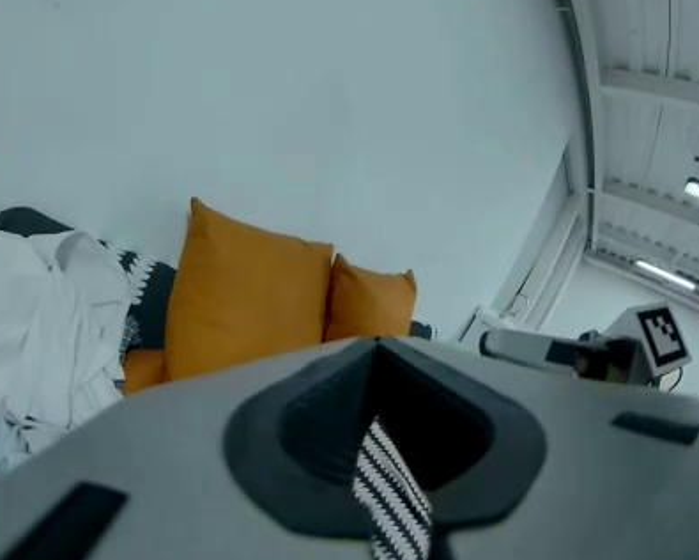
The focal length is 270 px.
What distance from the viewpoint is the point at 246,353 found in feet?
1.633

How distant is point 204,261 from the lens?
45.4cm

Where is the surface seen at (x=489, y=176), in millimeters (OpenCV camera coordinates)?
(590, -415, 971)

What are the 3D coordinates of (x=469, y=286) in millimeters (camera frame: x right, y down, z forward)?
(621, 50, 1330)

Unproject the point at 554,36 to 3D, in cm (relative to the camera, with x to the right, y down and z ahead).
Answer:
(107.9, -120.3, 77.5)

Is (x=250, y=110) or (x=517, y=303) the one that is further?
(x=517, y=303)

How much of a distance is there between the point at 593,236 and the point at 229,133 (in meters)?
5.137

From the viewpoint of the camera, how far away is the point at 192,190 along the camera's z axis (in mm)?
455

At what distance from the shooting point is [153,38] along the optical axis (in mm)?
273

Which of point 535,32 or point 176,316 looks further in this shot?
point 535,32

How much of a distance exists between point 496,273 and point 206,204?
1.548 metres

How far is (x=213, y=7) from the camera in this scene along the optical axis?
287mm

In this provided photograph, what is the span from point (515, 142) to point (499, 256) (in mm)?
660

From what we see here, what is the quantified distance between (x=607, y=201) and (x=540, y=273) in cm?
146.2

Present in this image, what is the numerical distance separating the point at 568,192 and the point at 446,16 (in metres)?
3.027

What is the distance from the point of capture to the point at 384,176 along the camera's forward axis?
0.681 meters

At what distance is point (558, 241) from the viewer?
8.385 ft

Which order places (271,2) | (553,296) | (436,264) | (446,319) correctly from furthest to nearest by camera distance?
(553,296) → (446,319) → (436,264) → (271,2)

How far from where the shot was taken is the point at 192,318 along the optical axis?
448mm

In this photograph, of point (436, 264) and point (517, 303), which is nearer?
point (436, 264)

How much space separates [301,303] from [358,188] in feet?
1.048

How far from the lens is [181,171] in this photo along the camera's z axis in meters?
0.425

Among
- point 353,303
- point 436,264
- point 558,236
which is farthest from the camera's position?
point 558,236
